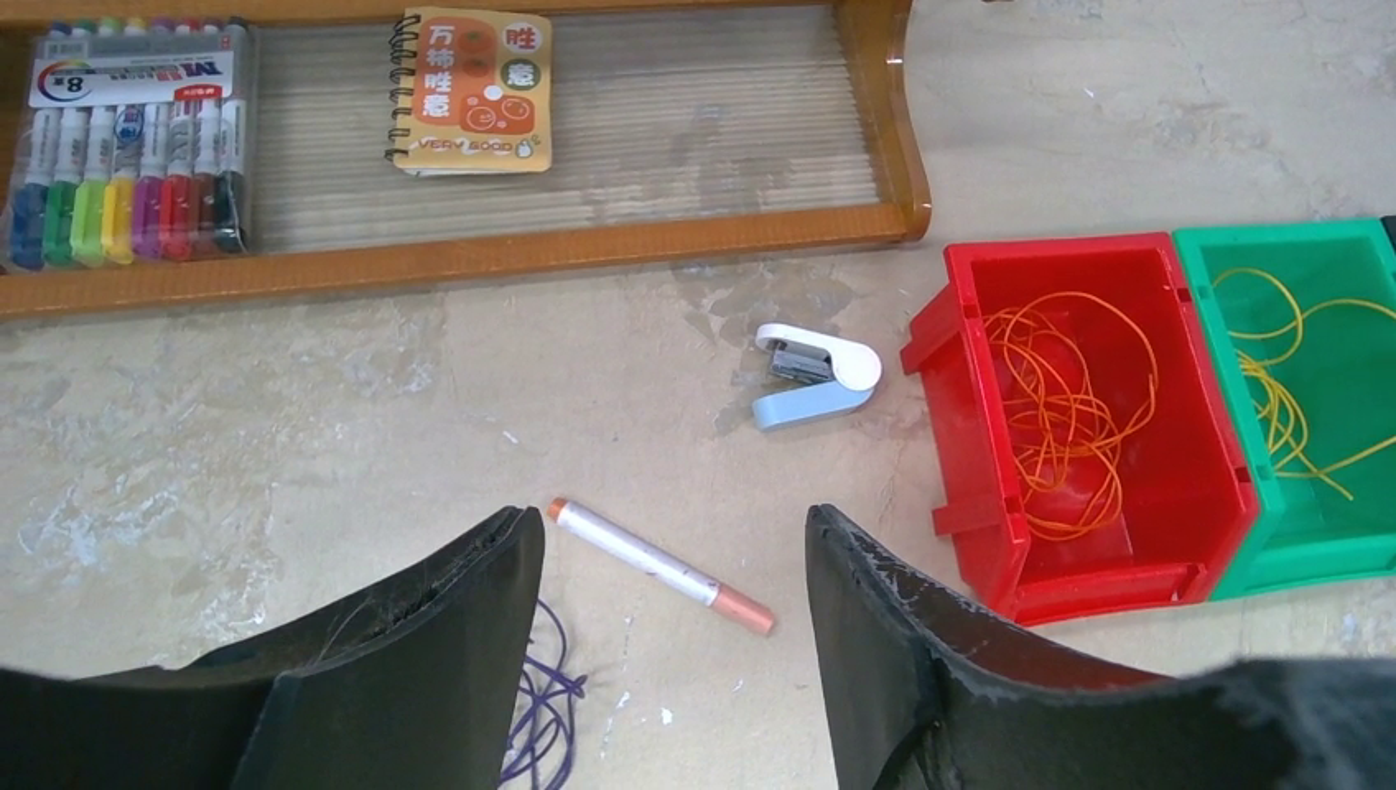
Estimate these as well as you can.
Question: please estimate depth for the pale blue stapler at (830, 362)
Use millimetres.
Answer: 370

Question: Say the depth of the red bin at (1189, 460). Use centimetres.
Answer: 33.6

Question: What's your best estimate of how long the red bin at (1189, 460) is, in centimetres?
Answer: 18.2

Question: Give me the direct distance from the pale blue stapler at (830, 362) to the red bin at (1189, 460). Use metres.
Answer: 0.177

